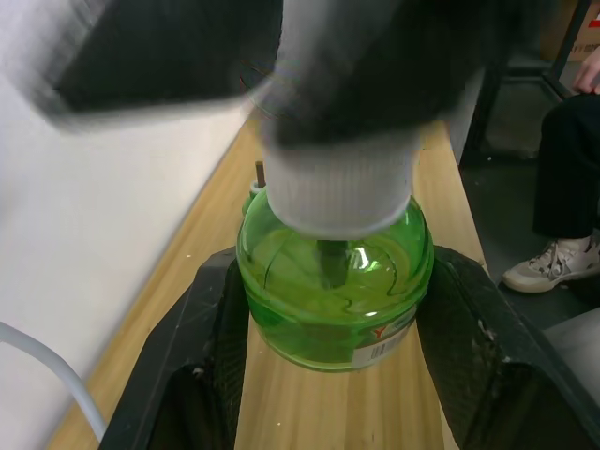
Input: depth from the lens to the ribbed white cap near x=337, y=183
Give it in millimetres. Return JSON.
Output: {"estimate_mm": 56}
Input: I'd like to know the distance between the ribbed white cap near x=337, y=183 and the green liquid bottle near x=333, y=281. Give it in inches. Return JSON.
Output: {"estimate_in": 0.8}
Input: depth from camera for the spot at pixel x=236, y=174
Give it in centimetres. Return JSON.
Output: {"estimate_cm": 47.2}
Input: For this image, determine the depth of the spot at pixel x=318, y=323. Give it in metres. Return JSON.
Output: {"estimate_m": 0.069}
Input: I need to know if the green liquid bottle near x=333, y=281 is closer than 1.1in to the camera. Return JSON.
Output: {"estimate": false}
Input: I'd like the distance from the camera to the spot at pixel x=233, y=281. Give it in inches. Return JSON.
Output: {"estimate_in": 2.9}
